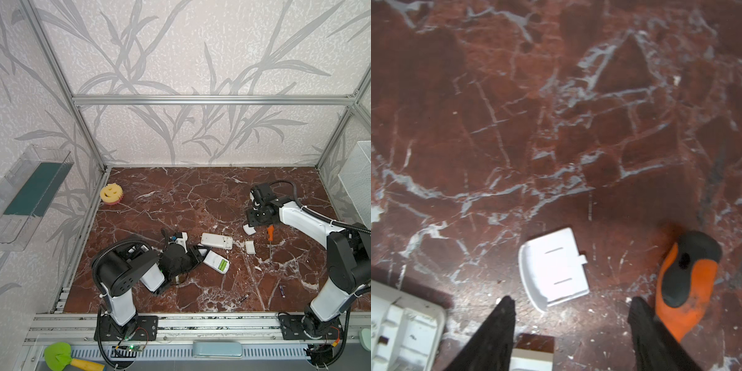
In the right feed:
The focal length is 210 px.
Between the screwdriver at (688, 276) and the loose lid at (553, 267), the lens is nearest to the screwdriver.
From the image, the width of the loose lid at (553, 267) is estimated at 4.9 cm.
